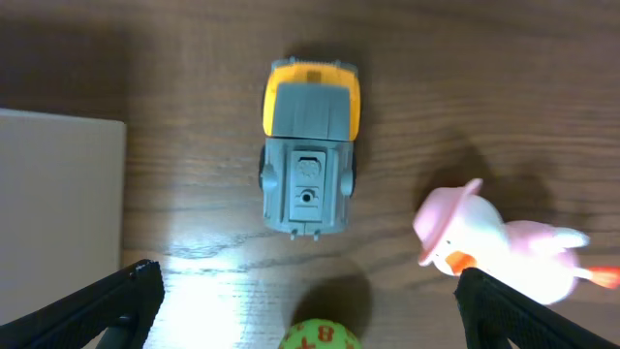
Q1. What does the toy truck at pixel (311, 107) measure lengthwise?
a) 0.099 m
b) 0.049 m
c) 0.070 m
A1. a) 0.099 m

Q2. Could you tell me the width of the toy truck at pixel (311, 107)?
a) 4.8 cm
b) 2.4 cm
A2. a) 4.8 cm

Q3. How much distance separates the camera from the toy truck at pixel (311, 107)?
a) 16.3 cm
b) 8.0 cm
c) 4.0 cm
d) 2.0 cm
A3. a) 16.3 cm

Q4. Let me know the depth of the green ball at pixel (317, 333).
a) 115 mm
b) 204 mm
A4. b) 204 mm

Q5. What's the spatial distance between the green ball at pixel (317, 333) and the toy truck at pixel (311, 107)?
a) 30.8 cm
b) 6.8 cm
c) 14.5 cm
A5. c) 14.5 cm

